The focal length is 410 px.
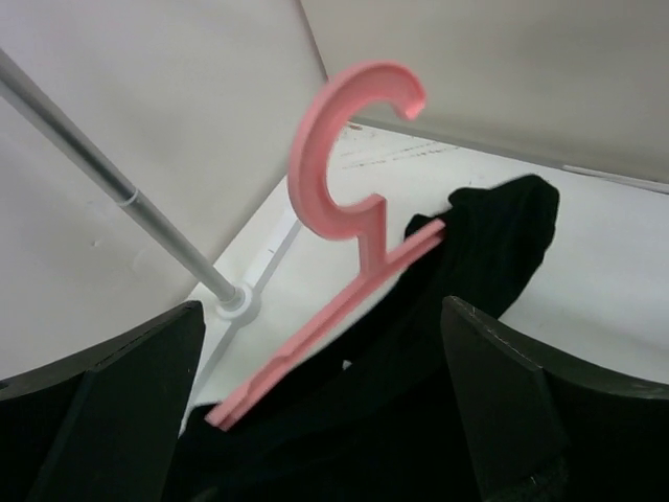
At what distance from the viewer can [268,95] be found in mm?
625

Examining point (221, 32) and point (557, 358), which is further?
point (221, 32)

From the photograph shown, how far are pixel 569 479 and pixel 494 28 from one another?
0.529 meters

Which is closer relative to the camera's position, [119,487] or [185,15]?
[119,487]

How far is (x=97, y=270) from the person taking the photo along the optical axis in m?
0.503

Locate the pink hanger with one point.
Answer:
(302, 343)

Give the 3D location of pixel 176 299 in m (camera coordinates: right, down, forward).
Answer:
(-0.241, 0.068, 0.618)

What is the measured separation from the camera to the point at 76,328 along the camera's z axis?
1.665ft

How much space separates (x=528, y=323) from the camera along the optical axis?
0.465 metres

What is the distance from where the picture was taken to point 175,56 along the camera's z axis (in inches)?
19.10

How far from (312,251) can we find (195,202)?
17.9 cm

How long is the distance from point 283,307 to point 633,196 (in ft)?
1.552

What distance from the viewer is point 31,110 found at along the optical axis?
10.99 inches

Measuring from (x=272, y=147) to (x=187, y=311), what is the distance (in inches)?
22.65

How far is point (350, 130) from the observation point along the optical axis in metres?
0.725

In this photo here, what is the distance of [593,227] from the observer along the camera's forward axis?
0.507m

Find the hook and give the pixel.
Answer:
(310, 164)

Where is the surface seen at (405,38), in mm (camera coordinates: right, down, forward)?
(93, -294, 559)

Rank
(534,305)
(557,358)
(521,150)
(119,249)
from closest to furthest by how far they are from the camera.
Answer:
(557,358), (534,305), (119,249), (521,150)
